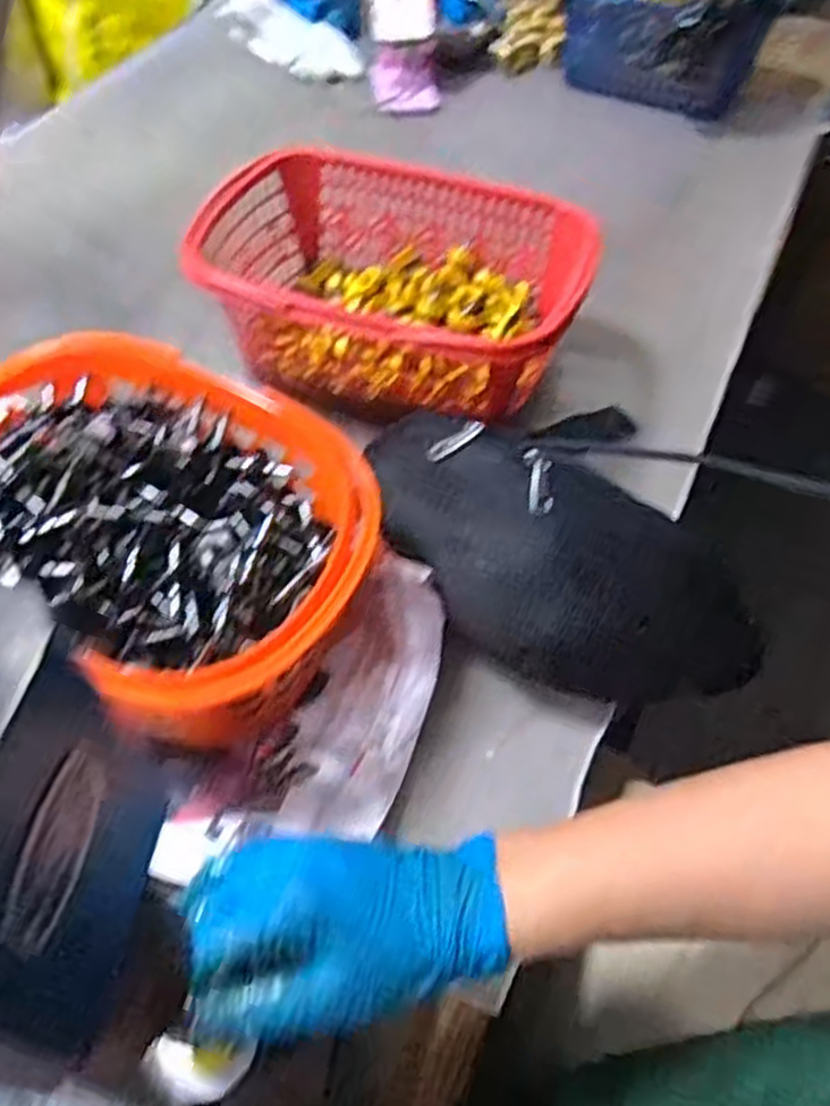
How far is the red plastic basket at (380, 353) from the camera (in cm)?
66.1
